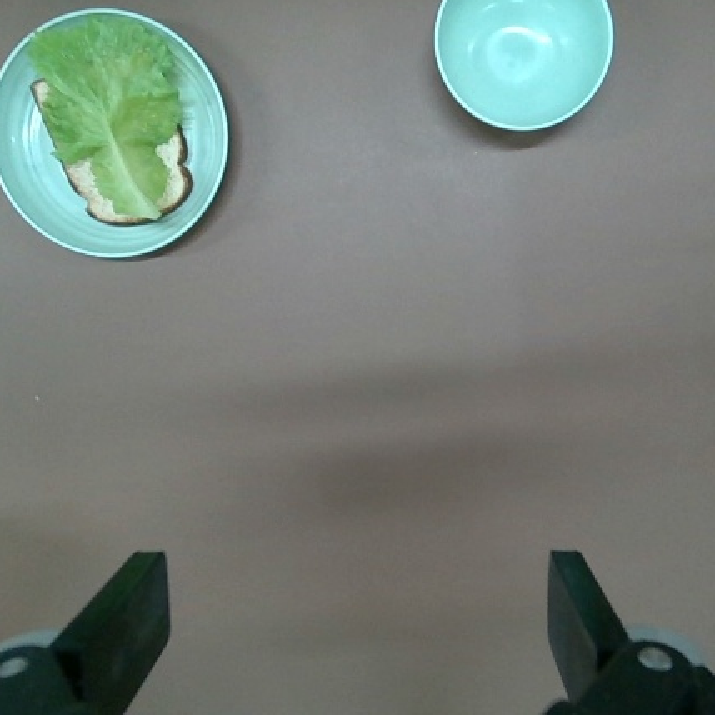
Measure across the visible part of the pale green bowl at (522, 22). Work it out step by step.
True size ≈ 13.4 cm
Edges: (435, 37), (612, 37)
Size in pixels = 612 - 435 = 177 px
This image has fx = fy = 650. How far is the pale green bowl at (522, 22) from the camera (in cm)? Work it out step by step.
Depth = focal length · true size / size in pixels = 650 · 13.4 / 177 = 49.2 cm
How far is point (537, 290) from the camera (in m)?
0.56
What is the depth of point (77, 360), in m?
0.57
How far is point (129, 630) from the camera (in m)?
0.13
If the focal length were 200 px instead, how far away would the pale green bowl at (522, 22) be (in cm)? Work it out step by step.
Depth = focal length · true size / size in pixels = 200 · 13.4 / 177 = 15.1 cm
